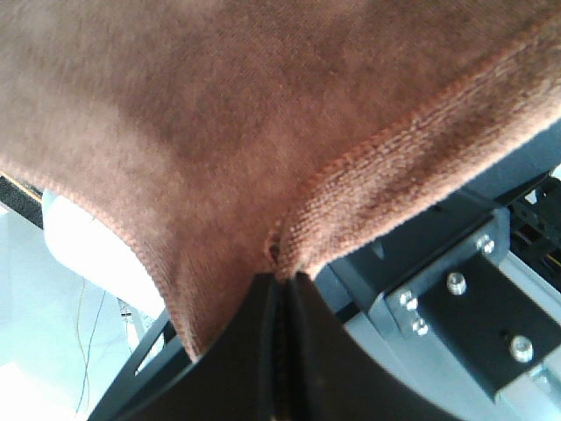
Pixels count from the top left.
Query: Could you estimate how far the point at (x=113, y=179) is from the camera?
Result: 15.1 cm
Query: Pick the nearer of the point at (x=271, y=297) and the point at (x=165, y=105).
Result: the point at (x=271, y=297)
Query: Is the point at (x=161, y=373) or is the point at (x=24, y=225) the farther one from the camera?
Result: the point at (x=24, y=225)
Query: How far away from the viewer does the point at (x=549, y=148) sit?
Result: 30.3 cm
Query: Are the camera and the point at (x=25, y=208) separated by more than 48 cm? True or false?
Result: true
